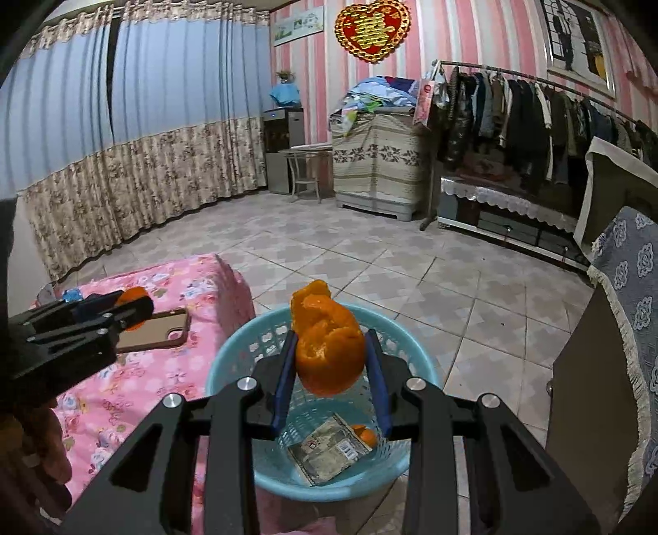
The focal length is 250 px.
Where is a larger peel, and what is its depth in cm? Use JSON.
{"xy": [329, 349], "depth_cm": 9.7}
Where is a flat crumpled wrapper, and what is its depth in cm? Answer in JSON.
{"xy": [329, 452], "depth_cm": 34.0}
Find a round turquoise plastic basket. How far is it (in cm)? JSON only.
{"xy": [230, 362], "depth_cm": 26.9}
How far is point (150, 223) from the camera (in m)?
2.096
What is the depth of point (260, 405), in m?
0.067
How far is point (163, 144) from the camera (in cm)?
190.5
